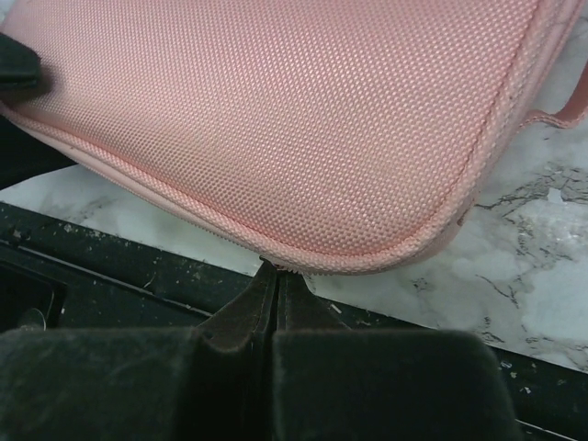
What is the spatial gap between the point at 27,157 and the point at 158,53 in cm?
10.1

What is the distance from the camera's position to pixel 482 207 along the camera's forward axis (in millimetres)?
171

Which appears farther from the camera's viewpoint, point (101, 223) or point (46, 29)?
point (101, 223)

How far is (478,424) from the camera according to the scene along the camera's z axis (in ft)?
0.094

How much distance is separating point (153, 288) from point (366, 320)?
13.8 centimetres

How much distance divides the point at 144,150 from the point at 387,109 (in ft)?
0.280

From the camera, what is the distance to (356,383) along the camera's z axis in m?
0.031

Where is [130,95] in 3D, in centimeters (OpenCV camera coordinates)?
(-6.2, -4.7, 13.3)

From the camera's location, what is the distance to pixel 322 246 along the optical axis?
0.114 m

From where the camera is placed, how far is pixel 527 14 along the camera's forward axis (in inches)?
4.22

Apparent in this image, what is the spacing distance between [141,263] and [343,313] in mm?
140

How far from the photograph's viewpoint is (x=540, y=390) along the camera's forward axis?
15.5 cm

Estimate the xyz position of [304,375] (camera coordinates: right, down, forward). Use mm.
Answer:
(1, 13, 31)

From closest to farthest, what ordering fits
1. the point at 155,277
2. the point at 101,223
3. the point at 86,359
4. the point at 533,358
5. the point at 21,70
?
the point at 86,359 → the point at 21,70 → the point at 533,358 → the point at 155,277 → the point at 101,223

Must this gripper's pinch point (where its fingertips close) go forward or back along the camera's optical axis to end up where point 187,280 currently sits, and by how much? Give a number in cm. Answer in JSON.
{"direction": "forward", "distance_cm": 7.6}

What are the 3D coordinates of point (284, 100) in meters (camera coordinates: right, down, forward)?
(-0.004, -0.041, 0.122)

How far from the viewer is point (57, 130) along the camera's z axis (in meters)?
0.144

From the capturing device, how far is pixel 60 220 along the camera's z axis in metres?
0.285

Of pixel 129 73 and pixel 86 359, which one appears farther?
pixel 129 73

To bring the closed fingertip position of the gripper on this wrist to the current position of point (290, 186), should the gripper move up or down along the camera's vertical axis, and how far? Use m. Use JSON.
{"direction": "up", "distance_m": 0.031}

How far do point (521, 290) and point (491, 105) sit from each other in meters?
0.094

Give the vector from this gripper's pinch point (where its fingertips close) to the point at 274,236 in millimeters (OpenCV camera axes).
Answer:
(-1, -15, -32)

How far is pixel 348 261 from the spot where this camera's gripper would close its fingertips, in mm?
46

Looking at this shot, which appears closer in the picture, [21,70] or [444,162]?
[444,162]

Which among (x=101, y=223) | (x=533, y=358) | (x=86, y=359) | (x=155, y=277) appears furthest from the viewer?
(x=101, y=223)

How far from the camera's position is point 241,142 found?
122 mm

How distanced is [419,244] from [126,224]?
210 mm
